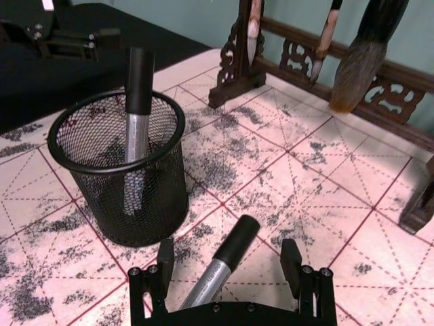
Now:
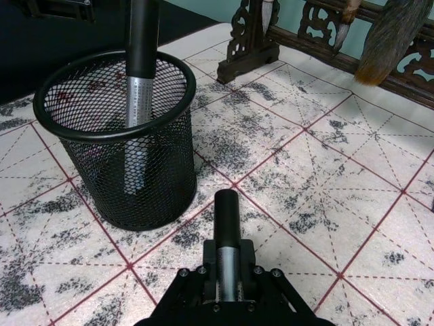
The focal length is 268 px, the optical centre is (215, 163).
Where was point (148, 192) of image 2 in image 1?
[145, 213]
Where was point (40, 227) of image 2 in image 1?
[48, 244]
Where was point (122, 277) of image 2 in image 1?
[122, 289]
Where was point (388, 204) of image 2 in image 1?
[359, 219]
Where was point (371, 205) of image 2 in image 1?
[344, 221]
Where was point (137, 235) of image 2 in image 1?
[135, 251]
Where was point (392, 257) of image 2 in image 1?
[361, 267]
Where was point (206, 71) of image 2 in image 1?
[199, 96]
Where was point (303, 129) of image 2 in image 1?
[286, 151]
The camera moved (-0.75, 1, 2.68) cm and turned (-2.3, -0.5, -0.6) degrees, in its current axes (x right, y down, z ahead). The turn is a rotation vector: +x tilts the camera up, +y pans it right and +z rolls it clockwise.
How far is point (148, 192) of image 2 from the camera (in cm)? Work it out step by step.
Match in image 1: (145, 213)
Lens distortion: small
Without the rotation = (145, 213) rotated by (2.3, 0.5, 0.6) degrees = (147, 201)
Shift in y = 201 - 192 = 9 px, too small to triangulate
Depth by eye ≈ 16.8 cm
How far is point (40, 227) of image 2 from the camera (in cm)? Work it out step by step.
Match in image 1: (48, 244)
Lens distortion: small
Without the rotation = (48, 244) rotated by (2.3, 0.5, 0.6) degrees = (52, 230)
Shift in x = 52 - 40 = 12 px
Pixels from centre = 52 - 215 = -163 px
Depth = (focal length * move right - pixels from centre * move ahead) / shift = (268 * (-0.75) - (-163) * 2.68) / 12 = (-201 - (-436.84)) / 12 = 235.84 / 12 = 19.7 cm
